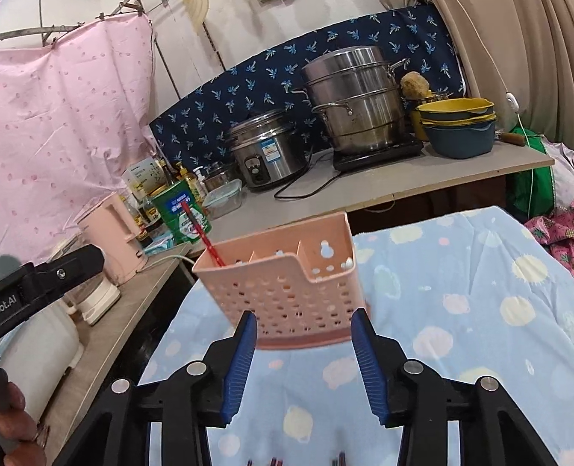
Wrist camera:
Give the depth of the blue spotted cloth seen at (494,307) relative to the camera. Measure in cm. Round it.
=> 24 centimeters
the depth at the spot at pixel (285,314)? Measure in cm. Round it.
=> 30 centimeters
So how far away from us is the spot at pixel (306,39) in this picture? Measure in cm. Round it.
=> 86 centimeters
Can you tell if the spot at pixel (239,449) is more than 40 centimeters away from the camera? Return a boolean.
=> false
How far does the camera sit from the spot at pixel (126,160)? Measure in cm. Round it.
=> 104 centimeters
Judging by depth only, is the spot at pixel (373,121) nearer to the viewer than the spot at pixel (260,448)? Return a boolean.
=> false
